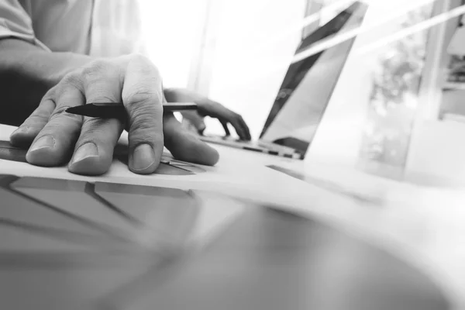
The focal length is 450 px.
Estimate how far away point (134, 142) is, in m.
0.318
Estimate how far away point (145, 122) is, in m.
0.330
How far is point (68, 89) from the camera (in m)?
0.367
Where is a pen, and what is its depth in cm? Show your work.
Location: (120, 108)
Edges: (66, 110), (196, 105)
Span in the image = √((196 - 66)² + (110 - 105)²) = 130 px
Physical span ≈ 9.5 cm
Depth = focal length · physical span / span in the image = 450 · 9.5 / 130 = 32.9 cm
